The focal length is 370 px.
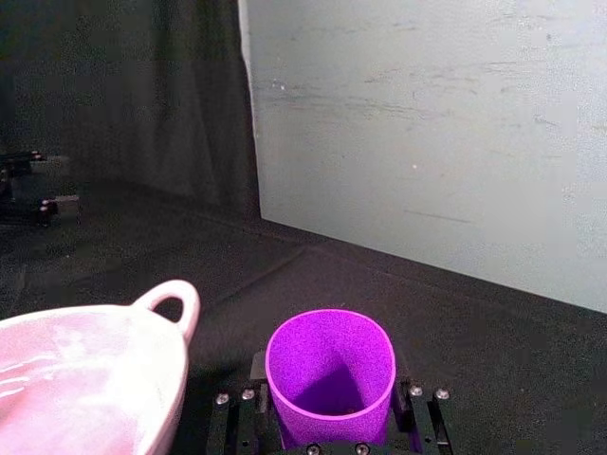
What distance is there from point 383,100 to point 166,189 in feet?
1.740

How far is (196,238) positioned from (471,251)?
487mm

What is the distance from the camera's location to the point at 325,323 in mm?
165

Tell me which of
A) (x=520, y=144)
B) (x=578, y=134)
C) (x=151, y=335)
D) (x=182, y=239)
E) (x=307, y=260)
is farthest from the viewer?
(x=520, y=144)

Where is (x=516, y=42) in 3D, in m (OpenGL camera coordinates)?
(0.315, 0.274, -0.545)

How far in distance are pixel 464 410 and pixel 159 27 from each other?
0.868 meters

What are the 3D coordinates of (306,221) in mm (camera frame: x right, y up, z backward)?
(9, 16, -907)

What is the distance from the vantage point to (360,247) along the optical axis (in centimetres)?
45.3

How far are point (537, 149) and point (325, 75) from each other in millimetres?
410

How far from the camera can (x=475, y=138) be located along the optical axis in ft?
2.031

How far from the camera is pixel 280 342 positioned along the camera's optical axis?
6.17 inches

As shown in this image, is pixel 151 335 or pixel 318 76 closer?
pixel 151 335

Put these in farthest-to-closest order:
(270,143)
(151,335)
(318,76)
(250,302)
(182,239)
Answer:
(270,143) > (318,76) > (182,239) > (250,302) > (151,335)

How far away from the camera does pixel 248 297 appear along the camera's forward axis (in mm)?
364

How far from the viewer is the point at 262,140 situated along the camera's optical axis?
0.915 meters

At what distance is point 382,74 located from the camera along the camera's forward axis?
0.682 meters

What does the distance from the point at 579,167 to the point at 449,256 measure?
255mm

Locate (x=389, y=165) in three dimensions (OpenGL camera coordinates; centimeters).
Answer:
(16.8, 12.2, -72.8)

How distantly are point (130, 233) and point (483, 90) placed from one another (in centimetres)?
57.7

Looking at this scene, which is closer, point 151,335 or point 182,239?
point 151,335

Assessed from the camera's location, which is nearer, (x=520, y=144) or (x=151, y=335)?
(x=151, y=335)

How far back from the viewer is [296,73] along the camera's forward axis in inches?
31.32

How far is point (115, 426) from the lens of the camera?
0.691ft
